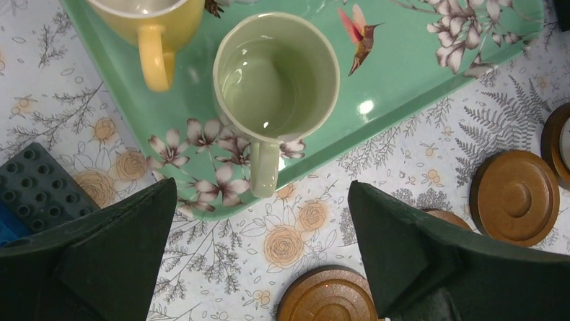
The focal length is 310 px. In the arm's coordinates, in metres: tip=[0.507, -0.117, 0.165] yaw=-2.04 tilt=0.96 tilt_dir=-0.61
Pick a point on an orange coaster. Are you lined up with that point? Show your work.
Orange coaster: at (327, 295)
Where the gripper would land if lowered straight down: (235, 181)
Gap right in the image ≈ 0.090 m
Gap up in the image ≈ -0.110 m
Image right, in the arm's axes = (cos(yaw), sin(yaw)) = (cos(-2.04), sin(-2.04)) = (-0.452, -0.892)
Image up, in the arm's axes = (-sin(yaw), cos(yaw)) = (0.892, -0.452)
Move = gap right · image right + gap up · image up = 0.090 · (-0.452, -0.892) + (-0.110) · (0.892, -0.452) = (-0.139, -0.031) m
Goal = tip + move = (0.507, -0.117) + (-0.139, -0.031) = (0.368, -0.148) m
Distance to move = √((-0.139)² + (-0.031)²) = 0.142 m
Lined up (within 0.02 m)? 0.142 ≥ 0.02, so no
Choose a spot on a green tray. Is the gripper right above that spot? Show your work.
Green tray: at (413, 71)
Where the gripper would land if lowered straight down: (235, 181)
Gap right in the image ≈ 0.185 m
Gap up in the image ≈ 0.115 m
Image right, in the arm's axes = (cos(yaw), sin(yaw)) = (cos(-2.04), sin(-2.04)) = (-0.452, -0.892)
Image up, in the arm's axes = (-sin(yaw), cos(yaw)) = (0.892, -0.452)
Move = gap right · image right + gap up · image up = 0.185 · (-0.452, -0.892) + 0.115 · (0.892, -0.452) = (0.019, -0.217) m
Goal = tip + move = (0.507, -0.117) + (0.019, -0.217) = (0.526, -0.334) m
Distance to move = √(0.019² + (-0.217)²) = 0.218 m
Lined up (within 0.02 m)? 0.218 ≥ 0.02, so no
